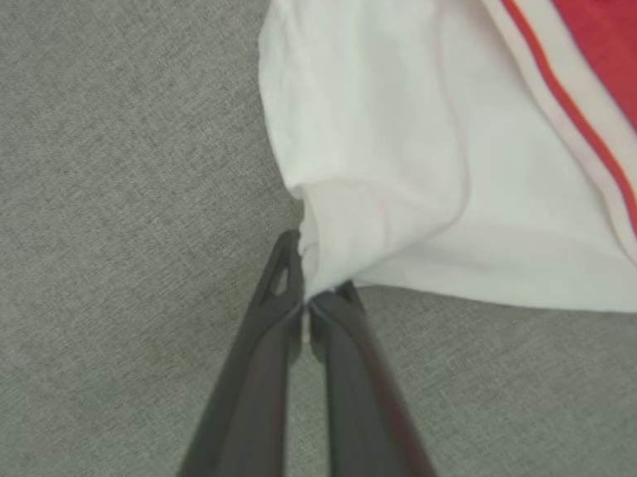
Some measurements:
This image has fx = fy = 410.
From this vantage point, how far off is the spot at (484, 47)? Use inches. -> Depth: 5.0 in.
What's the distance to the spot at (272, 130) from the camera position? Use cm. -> Around 12.6 cm.
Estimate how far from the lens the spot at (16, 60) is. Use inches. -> It's about 5.2 in away.
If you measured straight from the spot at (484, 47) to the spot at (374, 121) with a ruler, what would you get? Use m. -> It comes to 0.042 m.
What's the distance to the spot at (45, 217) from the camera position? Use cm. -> Roughly 13.5 cm from the viewpoint.
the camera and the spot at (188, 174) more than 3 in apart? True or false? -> true
